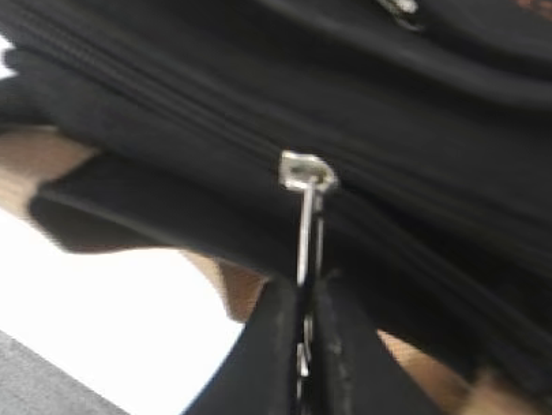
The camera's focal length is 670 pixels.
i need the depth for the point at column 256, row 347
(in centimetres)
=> 9.4 centimetres
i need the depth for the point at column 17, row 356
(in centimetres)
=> 138.5 centimetres
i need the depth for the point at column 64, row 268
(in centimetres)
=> 39.6 centimetres
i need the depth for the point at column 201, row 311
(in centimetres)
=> 36.5 centimetres
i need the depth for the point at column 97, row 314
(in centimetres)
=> 39.3 centimetres
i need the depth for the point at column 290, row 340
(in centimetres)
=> 9.5 centimetres
